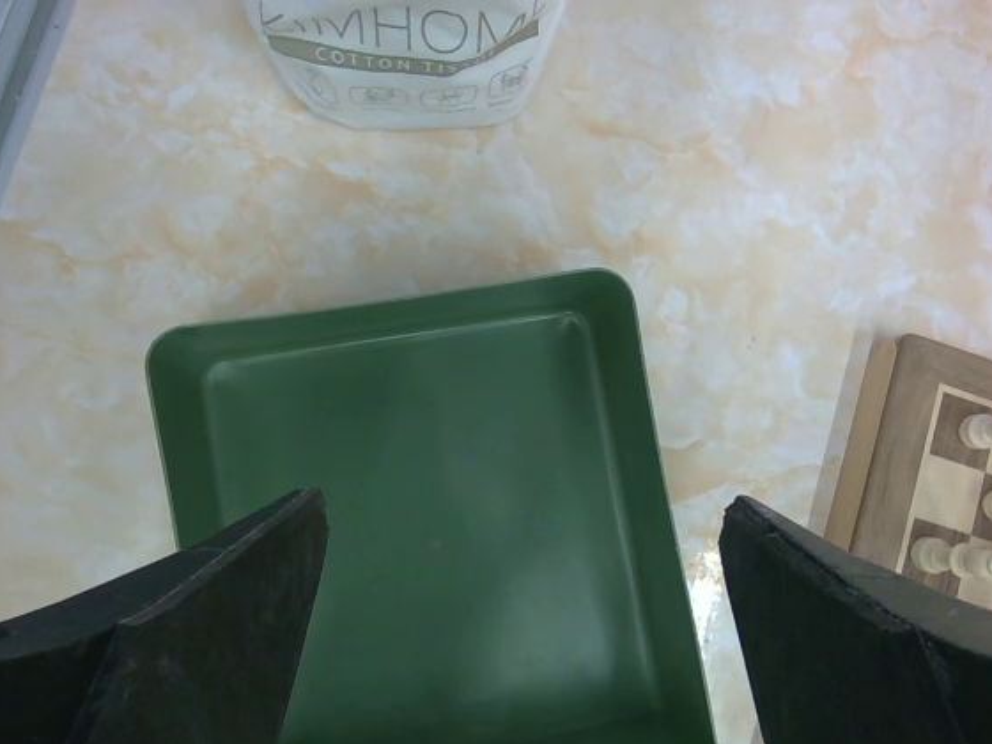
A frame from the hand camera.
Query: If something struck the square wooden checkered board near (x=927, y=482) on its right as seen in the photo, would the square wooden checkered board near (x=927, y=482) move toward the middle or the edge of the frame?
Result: the middle
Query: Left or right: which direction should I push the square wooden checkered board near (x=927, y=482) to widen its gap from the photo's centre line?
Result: right
